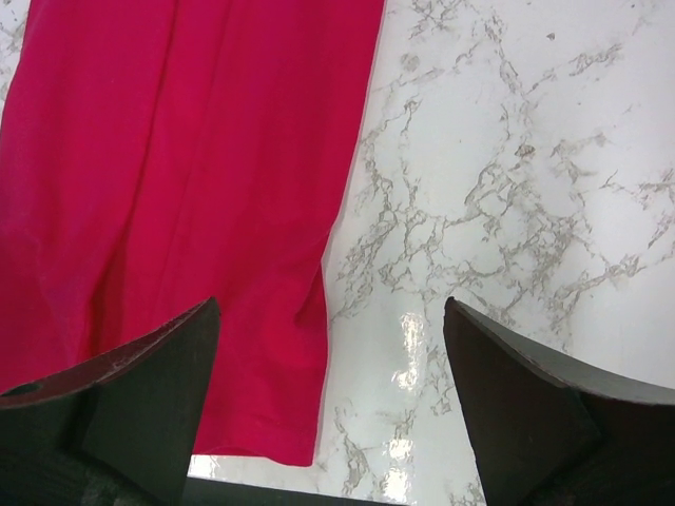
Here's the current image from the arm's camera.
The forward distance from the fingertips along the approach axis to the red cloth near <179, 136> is 5.8in.
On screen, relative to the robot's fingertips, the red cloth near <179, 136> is higher.
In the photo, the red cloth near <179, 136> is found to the left of the gripper.
